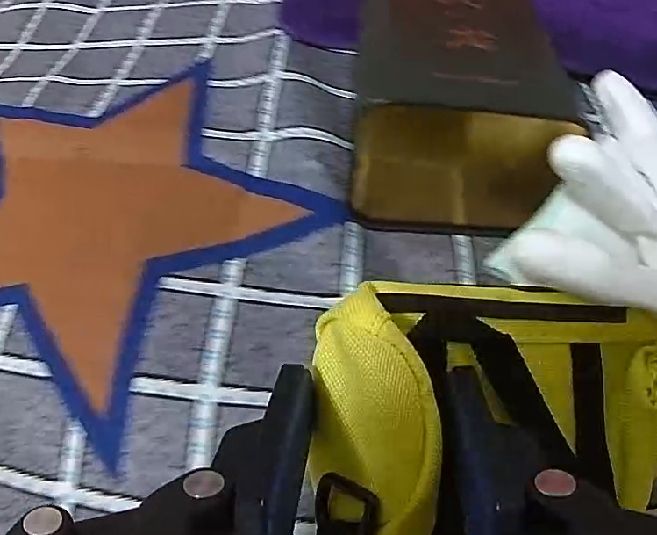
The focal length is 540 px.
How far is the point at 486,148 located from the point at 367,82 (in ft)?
0.145

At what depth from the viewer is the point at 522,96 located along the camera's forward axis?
159 mm

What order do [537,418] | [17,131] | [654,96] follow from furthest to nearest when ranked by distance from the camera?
[654,96]
[17,131]
[537,418]

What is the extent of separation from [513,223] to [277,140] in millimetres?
104

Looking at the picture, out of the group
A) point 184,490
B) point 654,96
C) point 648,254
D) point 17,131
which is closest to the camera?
point 184,490

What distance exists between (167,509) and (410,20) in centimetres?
17.6

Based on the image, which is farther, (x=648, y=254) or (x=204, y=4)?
(x=204, y=4)

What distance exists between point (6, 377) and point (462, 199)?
6.92 inches

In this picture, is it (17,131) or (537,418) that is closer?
(537,418)

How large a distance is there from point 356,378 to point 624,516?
0.060 m

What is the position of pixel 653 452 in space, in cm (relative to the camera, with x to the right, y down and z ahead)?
(8.3, 4.9, 11.6)

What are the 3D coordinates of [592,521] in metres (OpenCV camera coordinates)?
(0.037, 0.037, 0.065)

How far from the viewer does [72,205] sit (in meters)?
0.203

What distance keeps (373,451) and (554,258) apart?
74 mm

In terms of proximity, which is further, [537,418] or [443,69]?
[443,69]

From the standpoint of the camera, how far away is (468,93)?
15.8 centimetres

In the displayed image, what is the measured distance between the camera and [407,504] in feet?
0.322

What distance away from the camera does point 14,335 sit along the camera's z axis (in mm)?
171

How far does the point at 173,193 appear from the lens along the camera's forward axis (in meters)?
0.209

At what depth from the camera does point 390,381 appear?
10.7 centimetres

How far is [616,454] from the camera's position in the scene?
0.385ft

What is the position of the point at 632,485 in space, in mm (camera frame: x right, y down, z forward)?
(76, 57, 114)

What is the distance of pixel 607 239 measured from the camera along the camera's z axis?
14.6 centimetres
